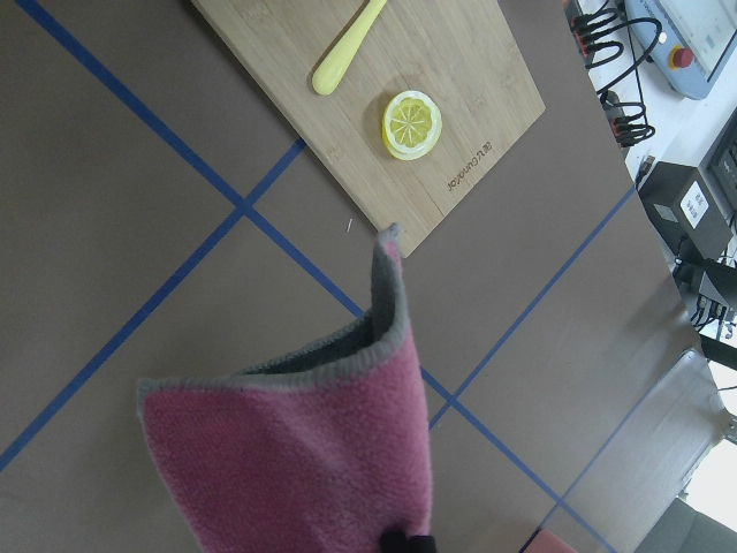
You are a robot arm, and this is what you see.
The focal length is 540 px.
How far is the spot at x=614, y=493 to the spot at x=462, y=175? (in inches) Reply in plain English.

The 3D distance between the spot at x=614, y=493 and the spot at x=462, y=175 comes to 31.2 in.

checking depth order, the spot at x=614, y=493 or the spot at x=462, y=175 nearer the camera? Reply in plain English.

Of the two, the spot at x=614, y=493 and the spot at x=462, y=175, the one nearest the camera is the spot at x=462, y=175.

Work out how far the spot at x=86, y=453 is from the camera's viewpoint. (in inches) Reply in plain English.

The distance from the camera to the spot at x=86, y=453 is 19.2 in.

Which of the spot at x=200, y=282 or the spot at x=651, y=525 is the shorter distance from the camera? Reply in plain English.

Measured from the camera, the closer of the spot at x=200, y=282 and the spot at x=651, y=525 is the spot at x=200, y=282.

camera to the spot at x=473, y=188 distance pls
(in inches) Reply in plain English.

The spot at x=473, y=188 lies at roughly 24.1 in from the camera.

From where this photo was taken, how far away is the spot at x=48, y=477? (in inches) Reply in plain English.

The distance between the camera and the spot at x=48, y=477 comes out to 18.8 in.

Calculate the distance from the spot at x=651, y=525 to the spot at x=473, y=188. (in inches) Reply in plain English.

The spot at x=473, y=188 lies at a distance from the spot at x=651, y=525 of about 39.4 in.

